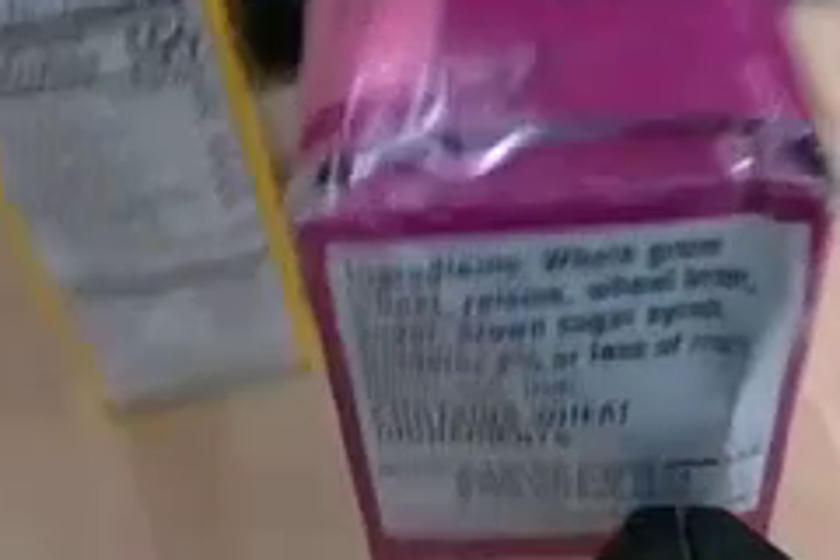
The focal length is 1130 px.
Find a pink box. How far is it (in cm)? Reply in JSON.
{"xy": [547, 187], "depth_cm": 8.6}
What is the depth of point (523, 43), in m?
0.09
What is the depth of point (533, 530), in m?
0.11
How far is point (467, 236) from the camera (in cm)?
8.7
